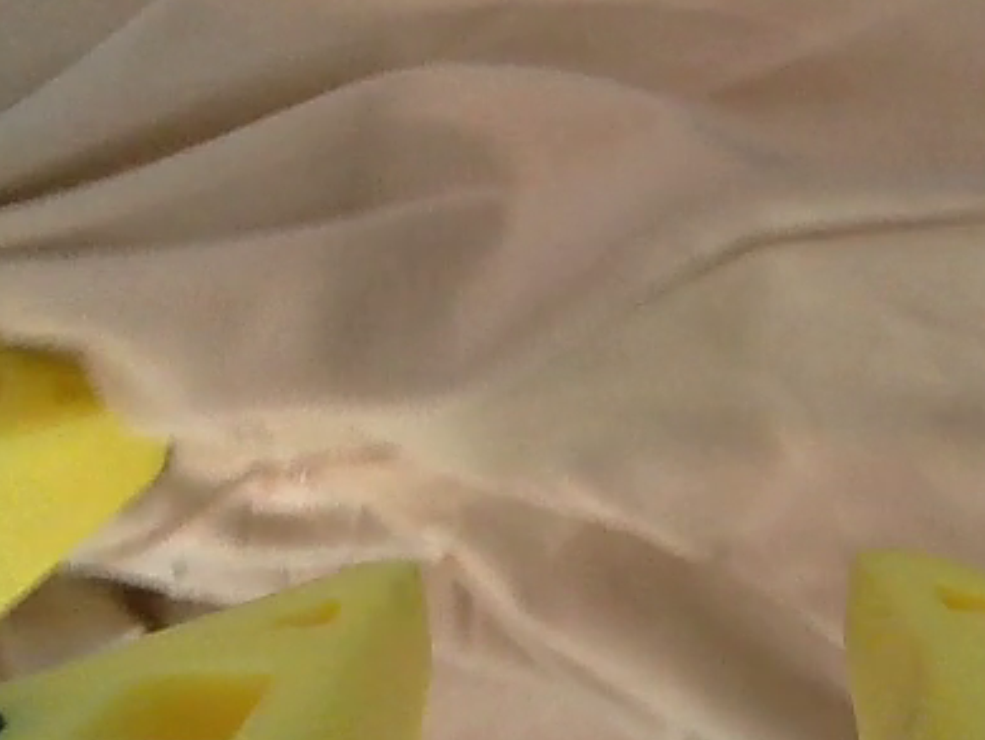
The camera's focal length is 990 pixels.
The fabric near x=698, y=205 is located 2 inches from the end effector's fingertips.
